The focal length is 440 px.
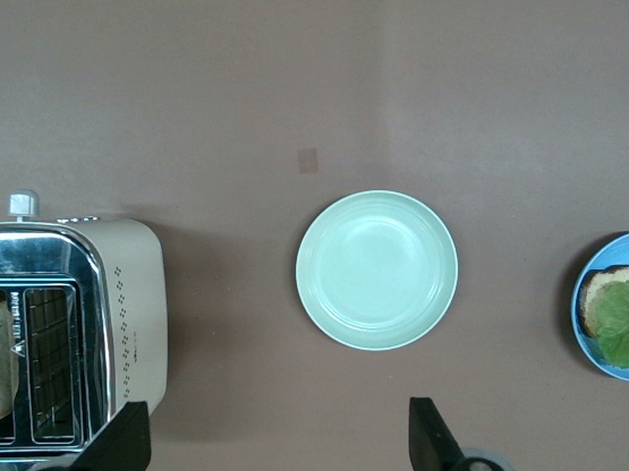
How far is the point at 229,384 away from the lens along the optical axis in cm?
56.4

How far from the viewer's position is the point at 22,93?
20.82 inches

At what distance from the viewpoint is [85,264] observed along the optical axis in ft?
1.207

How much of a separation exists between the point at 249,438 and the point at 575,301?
455mm

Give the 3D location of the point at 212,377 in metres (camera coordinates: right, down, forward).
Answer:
(-0.132, 0.184, 0.563)

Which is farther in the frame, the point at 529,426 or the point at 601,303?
the point at 529,426

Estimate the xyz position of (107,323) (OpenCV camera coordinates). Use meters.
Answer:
(-0.182, 0.077, 0.379)

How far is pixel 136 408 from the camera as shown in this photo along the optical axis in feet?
0.462

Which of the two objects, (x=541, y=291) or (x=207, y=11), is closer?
(x=207, y=11)

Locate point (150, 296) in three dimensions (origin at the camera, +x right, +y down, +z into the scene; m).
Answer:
(-0.181, 0.067, 0.478)

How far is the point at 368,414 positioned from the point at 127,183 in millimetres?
429

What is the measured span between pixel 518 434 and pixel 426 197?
0.343 meters

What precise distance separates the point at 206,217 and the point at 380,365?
292mm

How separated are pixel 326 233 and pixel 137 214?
23.7 centimetres

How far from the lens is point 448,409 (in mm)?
577

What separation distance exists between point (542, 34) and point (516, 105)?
0.301ft

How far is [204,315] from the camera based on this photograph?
557mm

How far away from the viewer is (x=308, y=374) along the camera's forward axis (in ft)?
1.860

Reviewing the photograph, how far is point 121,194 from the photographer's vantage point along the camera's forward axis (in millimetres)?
542

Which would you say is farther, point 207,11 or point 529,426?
point 529,426

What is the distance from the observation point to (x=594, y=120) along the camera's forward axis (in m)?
0.556
